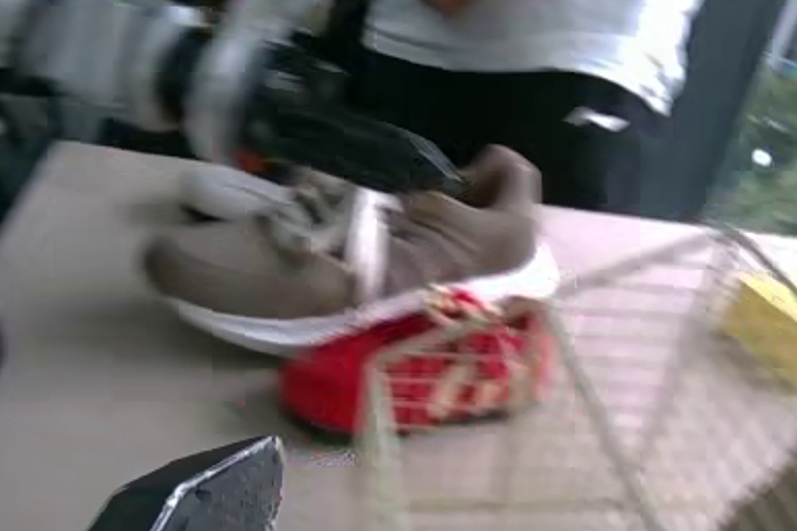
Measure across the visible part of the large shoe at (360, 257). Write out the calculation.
Actual size ~ 22.2 cm
Endpoints: (166, 300), (536, 219)
Apparent size = sqrt((536 - 166)**2 + (300 - 219)**2) = 379 px
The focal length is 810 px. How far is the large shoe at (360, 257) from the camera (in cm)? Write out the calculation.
Distance from the camera = focal length * actual size / apparent size = 810 * 22.2 / 379 = 47.4 cm
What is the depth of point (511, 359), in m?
0.42
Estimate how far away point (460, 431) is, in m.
0.44
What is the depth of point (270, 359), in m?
0.46
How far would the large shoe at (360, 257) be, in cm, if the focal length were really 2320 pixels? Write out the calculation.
Distance from the camera = focal length * actual size / apparent size = 2320 * 22.2 / 379 = 135.9 cm
